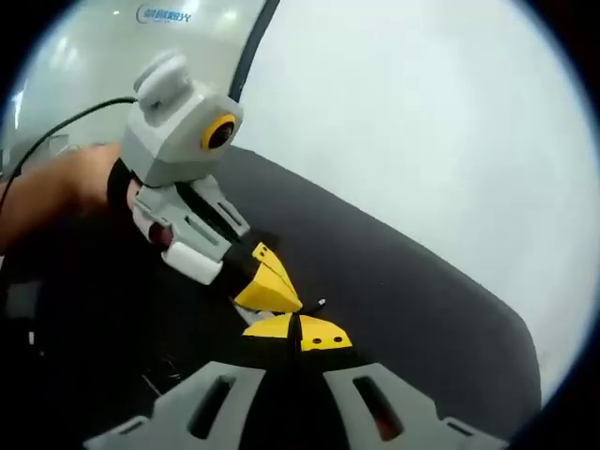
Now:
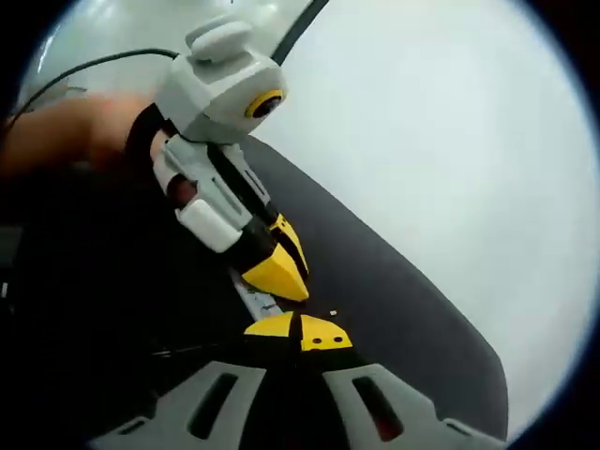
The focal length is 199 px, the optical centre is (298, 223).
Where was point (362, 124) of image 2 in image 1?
[338, 111]
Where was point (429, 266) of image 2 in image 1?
[435, 241]
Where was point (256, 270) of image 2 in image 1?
[244, 293]
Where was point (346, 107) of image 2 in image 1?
[319, 97]
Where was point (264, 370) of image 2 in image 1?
on the gripper
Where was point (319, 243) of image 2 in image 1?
[313, 245]
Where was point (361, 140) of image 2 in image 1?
[340, 127]
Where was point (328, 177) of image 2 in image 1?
[316, 171]
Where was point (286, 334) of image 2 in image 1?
on the gripper
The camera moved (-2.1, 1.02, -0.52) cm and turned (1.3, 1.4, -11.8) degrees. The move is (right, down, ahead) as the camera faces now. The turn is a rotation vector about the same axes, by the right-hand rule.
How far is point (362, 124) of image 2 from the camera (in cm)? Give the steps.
Same point in image 1: (338, 111)
Lens distortion: too large to triangulate
Depth by eye ≈ 46.9 cm
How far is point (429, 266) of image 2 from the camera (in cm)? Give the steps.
Same point in image 1: (435, 241)
Lens distortion: too large to triangulate
Depth by eye ≈ 36.7 cm
